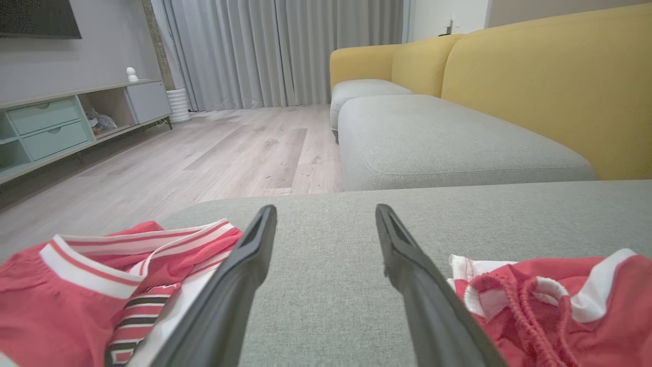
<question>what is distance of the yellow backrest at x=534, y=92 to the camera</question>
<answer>783 mm</answer>
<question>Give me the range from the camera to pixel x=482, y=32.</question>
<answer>1122 mm</answer>
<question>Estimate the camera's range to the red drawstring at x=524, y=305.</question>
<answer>148 mm</answer>
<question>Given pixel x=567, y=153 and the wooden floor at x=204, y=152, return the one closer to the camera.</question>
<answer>pixel x=567, y=153</answer>
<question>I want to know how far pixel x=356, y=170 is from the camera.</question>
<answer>677 mm</answer>
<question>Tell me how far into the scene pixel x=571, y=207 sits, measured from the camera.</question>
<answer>314 mm</answer>
